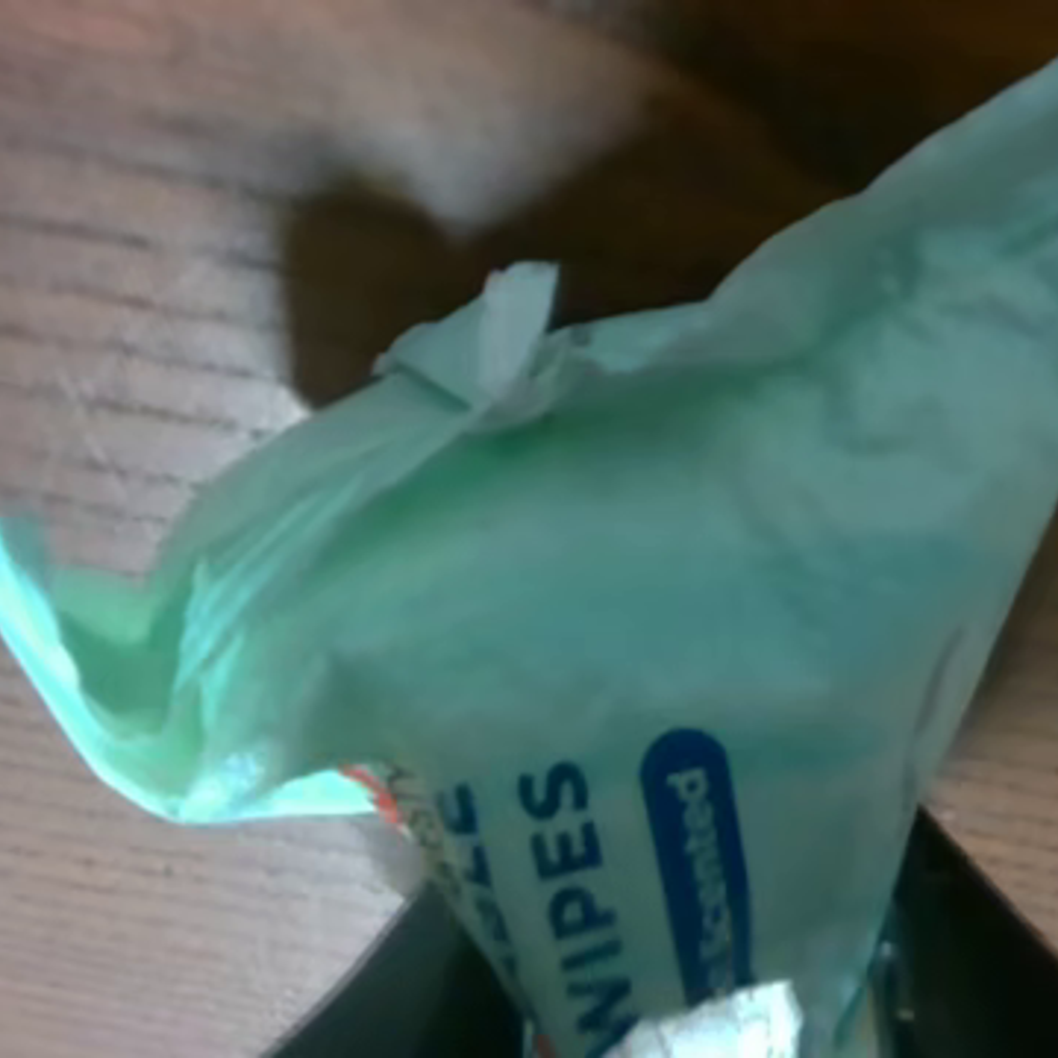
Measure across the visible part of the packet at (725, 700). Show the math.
Physical size ≈ 6.2 cm
Opposite edges: (518, 268), (860, 983)
Size in pixels = √((860 − 518)² + (983 − 268)²) = 793 px
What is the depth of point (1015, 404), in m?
0.070
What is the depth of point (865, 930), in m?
0.073
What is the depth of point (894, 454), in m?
0.069
